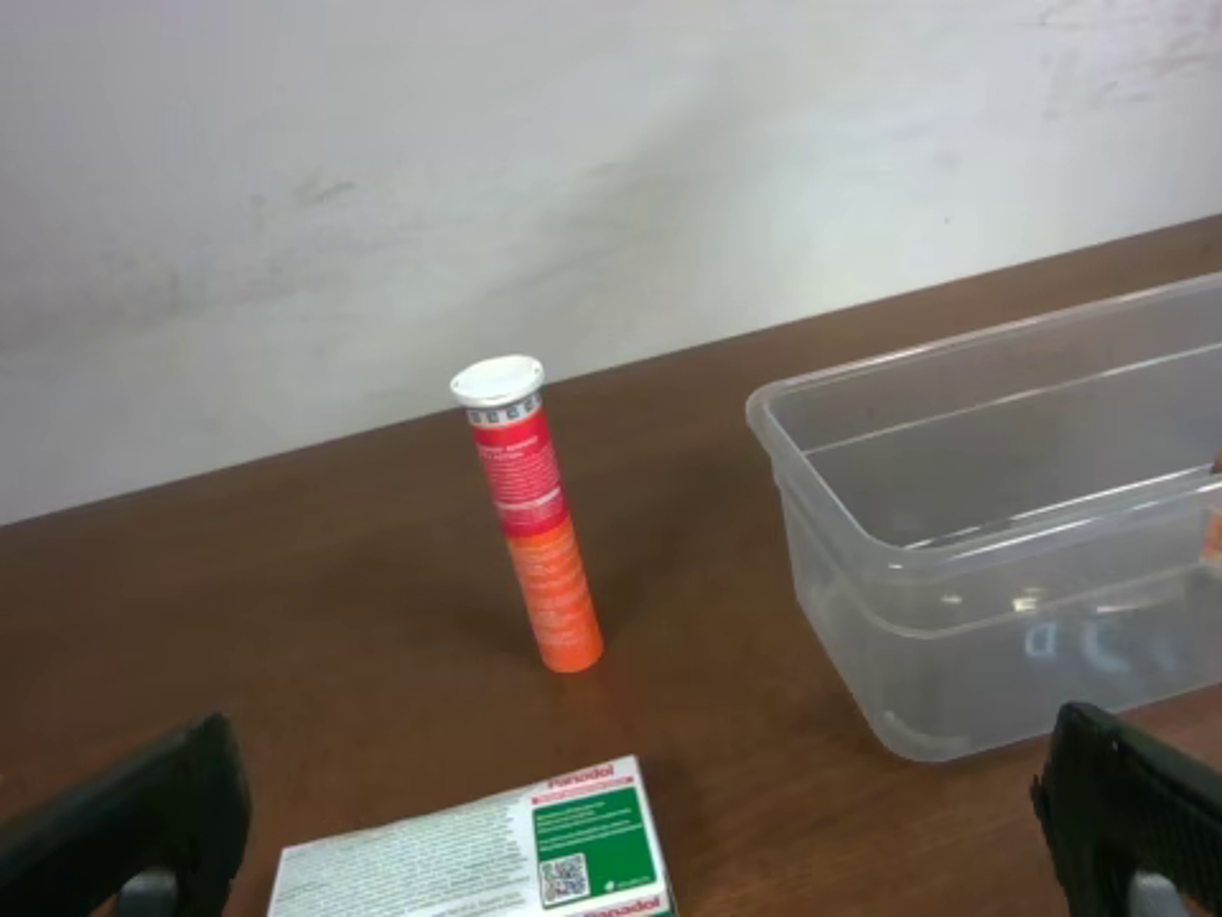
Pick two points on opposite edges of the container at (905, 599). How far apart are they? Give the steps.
Real span ≈ 16.4 cm
Opposite edges: (1098, 301), (1195, 689)
Span in the image = √((1195 - 1098)² + (689 - 301)²) = 400 px
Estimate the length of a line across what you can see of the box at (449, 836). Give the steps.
Real span ≈ 10.7 cm
Opposite edges: (332, 836), (658, 836)
Span in the image = 658 - 332 = 326 px
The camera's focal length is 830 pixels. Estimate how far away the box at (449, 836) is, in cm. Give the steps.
Depth = focal length · real span / span in the image = 830 · 10.7 / 326 = 27.2 cm
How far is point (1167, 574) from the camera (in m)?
0.261
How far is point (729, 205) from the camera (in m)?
0.616
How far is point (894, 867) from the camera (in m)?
0.259
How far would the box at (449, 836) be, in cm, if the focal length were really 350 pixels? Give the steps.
Depth = focal length · real span / span in the image = 350 · 10.7 / 326 = 11.5 cm
